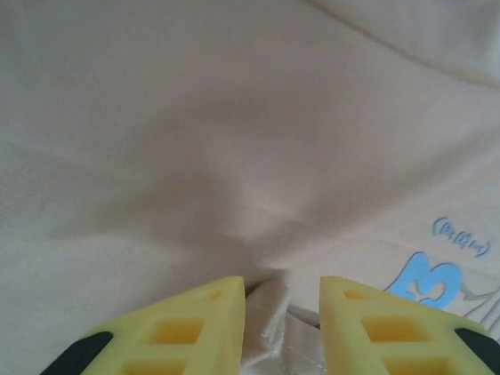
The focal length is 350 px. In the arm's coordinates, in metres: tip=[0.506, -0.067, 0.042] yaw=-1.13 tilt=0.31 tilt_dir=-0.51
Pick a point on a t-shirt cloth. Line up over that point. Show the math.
T-shirt cloth: pixel (255, 113)
Going straight down, the gripper lands at: (266, 258)
Gap right in the picture ≈ -0.003 m
Gap up in the picture ≈ 0.046 m
Picture right, in the arm's axes = (cos(yaw), sin(yaw)) = (cos(-1.13), sin(-1.13)) = (0.427, -0.904)
Picture up, in the arm's axes = (-sin(yaw), cos(yaw)) = (0.904, 0.427)
Move = gap right * picture right + gap up * picture up = -0.003 * (0.427, -0.904) + 0.046 * (0.904, 0.427) = (0.040, 0.022) m
Goal = tip + move = (0.506, -0.067) + (0.040, 0.022) = (0.546, -0.045) m
Distance to move = sqrt(0.040^2 + 0.022^2) = 0.046 m
Lined up before moving (within 0.02 m)? 0.046 >= 0.02, so no
